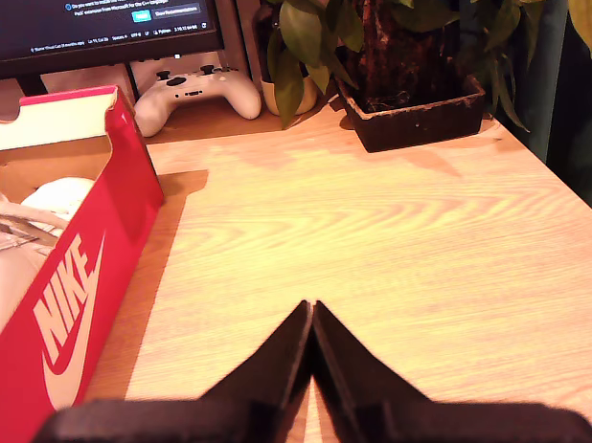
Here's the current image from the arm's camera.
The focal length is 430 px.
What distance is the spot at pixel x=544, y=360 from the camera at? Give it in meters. around 0.230 meters
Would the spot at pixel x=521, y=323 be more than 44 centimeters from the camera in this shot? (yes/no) no
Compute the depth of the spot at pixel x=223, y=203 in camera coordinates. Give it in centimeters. around 40.0 centimeters
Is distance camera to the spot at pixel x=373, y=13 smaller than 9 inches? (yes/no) no
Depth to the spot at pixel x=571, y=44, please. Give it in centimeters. around 50.3 centimeters
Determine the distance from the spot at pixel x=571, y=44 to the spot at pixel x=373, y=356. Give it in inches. around 22.1 inches
